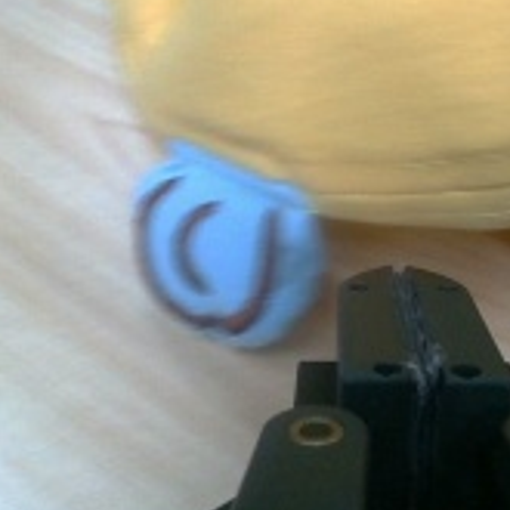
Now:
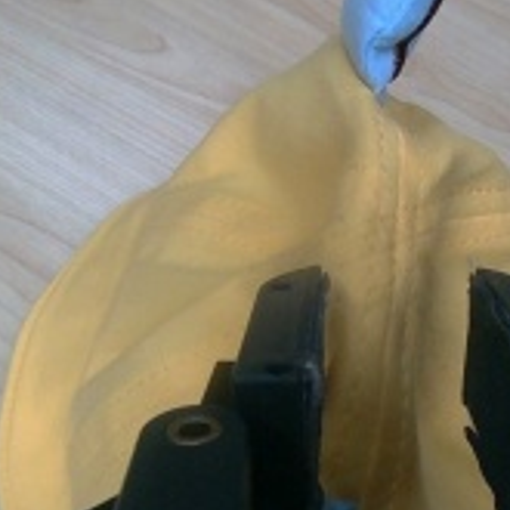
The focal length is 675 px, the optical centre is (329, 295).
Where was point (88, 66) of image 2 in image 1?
out of view
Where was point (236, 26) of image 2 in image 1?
out of view
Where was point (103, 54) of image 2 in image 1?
out of view
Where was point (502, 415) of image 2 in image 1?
on the gripper
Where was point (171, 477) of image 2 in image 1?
on the gripper
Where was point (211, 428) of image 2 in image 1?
on the gripper
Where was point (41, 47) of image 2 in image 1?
out of view
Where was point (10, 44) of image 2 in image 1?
out of view
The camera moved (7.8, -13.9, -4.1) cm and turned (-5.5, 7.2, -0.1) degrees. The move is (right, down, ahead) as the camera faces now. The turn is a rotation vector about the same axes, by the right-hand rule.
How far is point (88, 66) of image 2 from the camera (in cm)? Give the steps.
In image 1: out of view, so can't triangulate
Depth ~ 27.5 cm
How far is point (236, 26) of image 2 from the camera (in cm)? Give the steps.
In image 1: out of view, so can't triangulate
Depth ~ 29.7 cm
